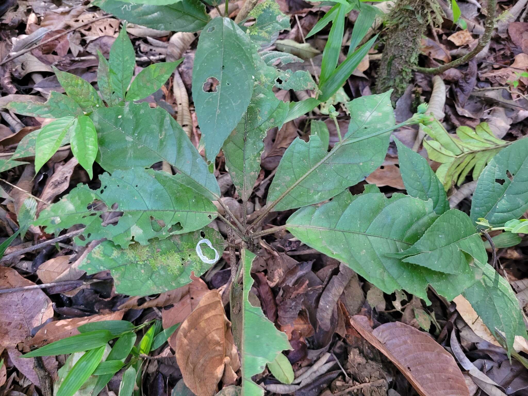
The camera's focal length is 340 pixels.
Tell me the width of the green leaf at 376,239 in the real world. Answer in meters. About 0.086 meters.
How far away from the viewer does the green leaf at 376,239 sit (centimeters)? About 32.9 centimeters.
